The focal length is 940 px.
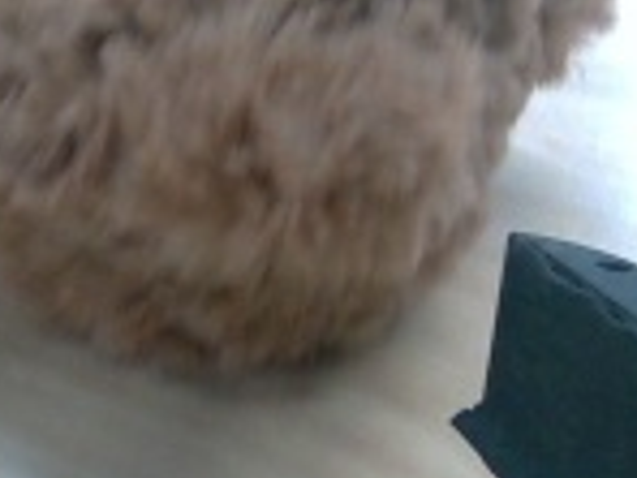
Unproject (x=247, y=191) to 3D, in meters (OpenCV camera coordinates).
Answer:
(-0.012, -0.008, 0.156)

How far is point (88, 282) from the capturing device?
17.1 cm

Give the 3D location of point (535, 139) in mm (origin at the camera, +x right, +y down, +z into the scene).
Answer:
(54, -26, 263)

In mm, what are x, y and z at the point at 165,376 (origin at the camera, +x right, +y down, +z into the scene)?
(-32, 29, 193)

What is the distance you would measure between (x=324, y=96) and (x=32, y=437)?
0.09 m

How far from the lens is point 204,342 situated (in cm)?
18.4

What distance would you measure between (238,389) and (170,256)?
0.04m

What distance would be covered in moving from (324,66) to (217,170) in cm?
2.3

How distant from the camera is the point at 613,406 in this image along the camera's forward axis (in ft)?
0.28

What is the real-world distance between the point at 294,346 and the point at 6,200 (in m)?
0.06

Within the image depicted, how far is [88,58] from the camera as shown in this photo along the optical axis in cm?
14.8

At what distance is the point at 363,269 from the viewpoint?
0.551 feet

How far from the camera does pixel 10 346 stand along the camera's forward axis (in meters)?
0.20

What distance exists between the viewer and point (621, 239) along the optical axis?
0.23m

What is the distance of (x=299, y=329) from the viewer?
18.2cm

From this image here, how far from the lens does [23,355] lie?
0.19 m
